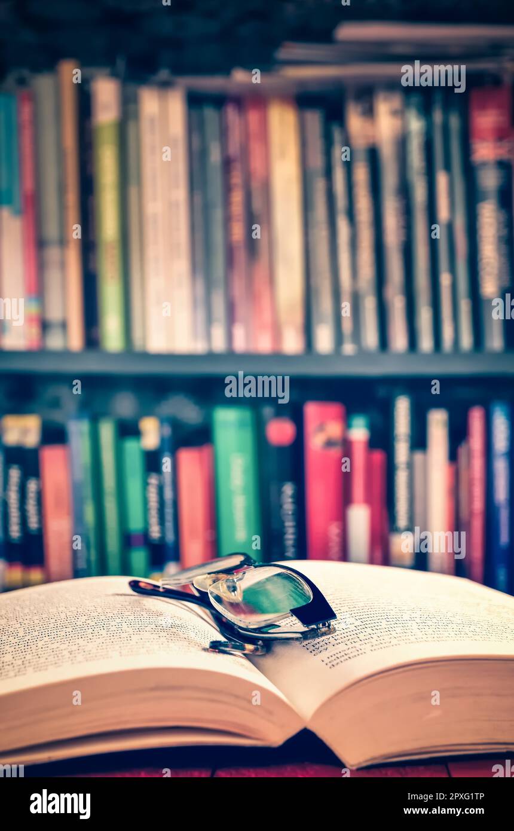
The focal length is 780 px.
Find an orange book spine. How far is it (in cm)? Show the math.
Position in the image: (72, 202)
Endpoints: (67, 61), (75, 350)
Span in the image = √((75 − 67)² + (350 − 61)²) = 289 px
Physical span ≈ 24.0 cm
Depth = focal length × physical span ÷ span in the image = 780 × 24.0 ÷ 289 = 64.8 cm
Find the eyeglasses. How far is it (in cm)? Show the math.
Position in the image: (248, 602)
Endpoints: (130, 580), (334, 618)
Span in the image = √((334 − 130)² + (618 − 580)²) = 208 px
Physical span ≈ 13.1 cm
Depth = focal length × physical span ÷ span in the image = 780 × 13.1 ÷ 208 = 49.1 cm
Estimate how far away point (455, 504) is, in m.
0.676
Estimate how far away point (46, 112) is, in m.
0.646
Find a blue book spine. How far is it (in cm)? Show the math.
Position in the image: (444, 226)
Endpoints: (437, 91), (449, 351)
Span in the image = √((449 − 437)² + (351 − 91)²) = 260 px
Physical span ≈ 21.8 cm
Depth = focal length × physical span ÷ span in the image = 780 × 21.8 ÷ 260 = 65.4 cm
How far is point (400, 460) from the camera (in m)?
0.674
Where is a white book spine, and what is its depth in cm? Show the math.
Position in the image: (153, 223)
Endpoints: (149, 86), (159, 351)
Span in the image = √((159 − 149)² + (351 − 86)²) = 265 px
Physical span ≈ 22.1 cm
Depth = focal length × physical span ÷ span in the image = 780 × 22.1 ÷ 265 = 65.0 cm
